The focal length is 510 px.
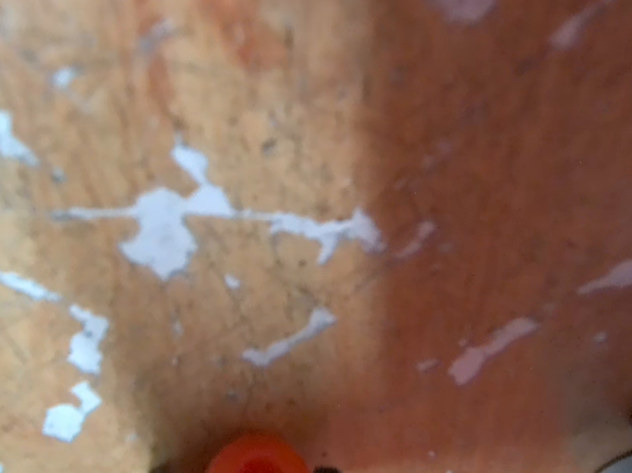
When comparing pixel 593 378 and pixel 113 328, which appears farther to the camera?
pixel 593 378

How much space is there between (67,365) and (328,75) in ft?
0.163

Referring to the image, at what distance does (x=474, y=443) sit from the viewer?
0.109 meters

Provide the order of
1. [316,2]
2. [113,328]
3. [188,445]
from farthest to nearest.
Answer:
[188,445] → [113,328] → [316,2]

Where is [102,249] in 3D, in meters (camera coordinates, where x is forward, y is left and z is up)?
(0.053, 0.024, -0.001)

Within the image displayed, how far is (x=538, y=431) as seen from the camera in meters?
0.111

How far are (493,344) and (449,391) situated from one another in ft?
0.041

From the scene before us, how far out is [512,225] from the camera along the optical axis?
6.6cm

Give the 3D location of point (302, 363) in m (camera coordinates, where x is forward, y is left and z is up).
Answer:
(0.076, 0.003, -0.017)

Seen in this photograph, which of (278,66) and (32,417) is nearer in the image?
(278,66)

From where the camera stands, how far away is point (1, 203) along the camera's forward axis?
0.046m

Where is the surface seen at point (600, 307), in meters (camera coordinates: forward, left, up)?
(0.083, -0.041, -0.010)

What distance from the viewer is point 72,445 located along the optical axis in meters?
0.079

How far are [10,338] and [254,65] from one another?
45mm

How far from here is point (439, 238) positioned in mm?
64

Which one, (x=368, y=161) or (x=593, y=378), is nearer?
(x=368, y=161)

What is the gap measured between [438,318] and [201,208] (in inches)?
1.55

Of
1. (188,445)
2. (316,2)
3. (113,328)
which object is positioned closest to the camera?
(316,2)

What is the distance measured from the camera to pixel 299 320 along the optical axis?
0.069 metres

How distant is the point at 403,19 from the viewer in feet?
0.144

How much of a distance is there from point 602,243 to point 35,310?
7.2 cm

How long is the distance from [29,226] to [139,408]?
0.037m

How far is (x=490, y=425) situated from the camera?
0.104 meters
